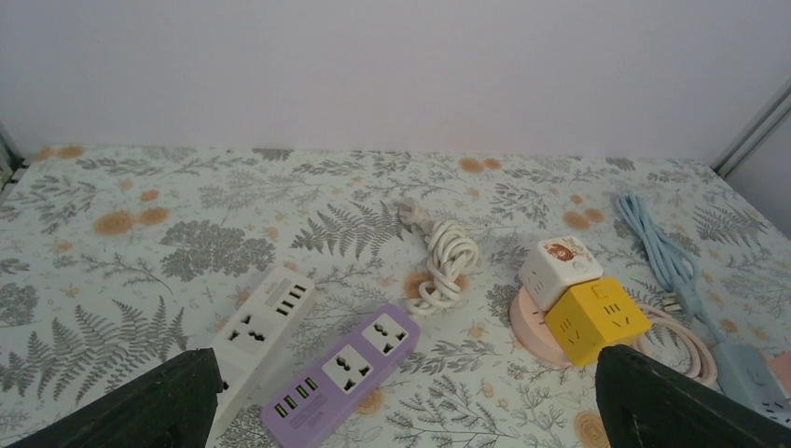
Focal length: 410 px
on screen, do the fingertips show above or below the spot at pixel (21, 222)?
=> Below.
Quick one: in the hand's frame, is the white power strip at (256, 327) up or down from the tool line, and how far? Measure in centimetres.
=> down 17.2
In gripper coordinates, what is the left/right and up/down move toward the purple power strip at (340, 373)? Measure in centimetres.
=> left 5.4 and down 19.7
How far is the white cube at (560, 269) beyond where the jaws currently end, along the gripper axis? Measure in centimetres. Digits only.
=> 27.6
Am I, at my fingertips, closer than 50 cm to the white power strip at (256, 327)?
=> Yes.
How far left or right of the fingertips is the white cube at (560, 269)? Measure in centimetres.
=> right 15.7
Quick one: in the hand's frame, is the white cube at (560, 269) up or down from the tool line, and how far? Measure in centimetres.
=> down 14.0
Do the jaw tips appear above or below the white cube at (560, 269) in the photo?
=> Below.
